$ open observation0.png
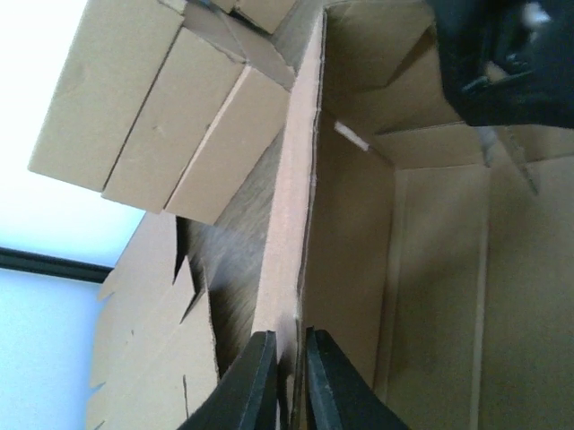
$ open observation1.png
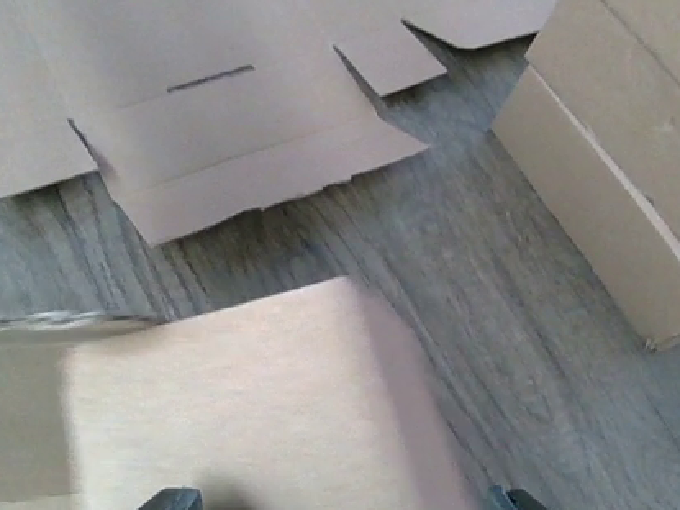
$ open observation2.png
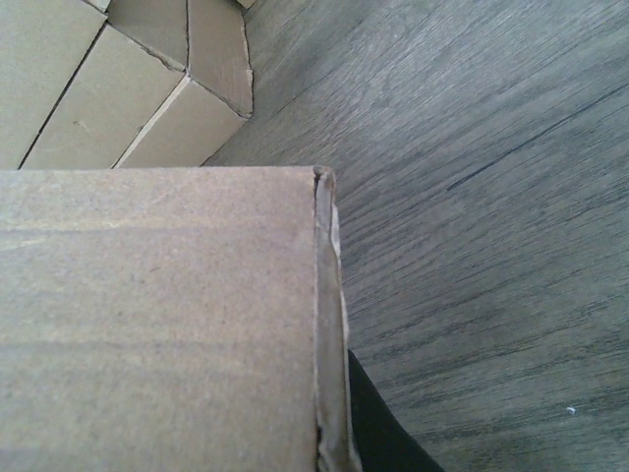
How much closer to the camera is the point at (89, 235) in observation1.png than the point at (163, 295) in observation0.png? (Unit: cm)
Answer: 11.6 cm
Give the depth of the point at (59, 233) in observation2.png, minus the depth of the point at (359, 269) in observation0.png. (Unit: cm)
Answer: -10.1 cm
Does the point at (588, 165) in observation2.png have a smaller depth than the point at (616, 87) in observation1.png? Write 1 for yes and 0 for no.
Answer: 1
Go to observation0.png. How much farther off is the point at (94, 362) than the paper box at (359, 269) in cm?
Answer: 43.9 cm
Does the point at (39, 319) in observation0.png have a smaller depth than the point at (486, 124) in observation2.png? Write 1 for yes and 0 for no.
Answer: 0
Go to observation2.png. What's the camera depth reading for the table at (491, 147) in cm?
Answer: 17.6 cm
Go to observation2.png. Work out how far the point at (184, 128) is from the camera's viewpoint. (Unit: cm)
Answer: 33.1 cm
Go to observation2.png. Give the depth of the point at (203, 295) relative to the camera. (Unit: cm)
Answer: 6.7 cm
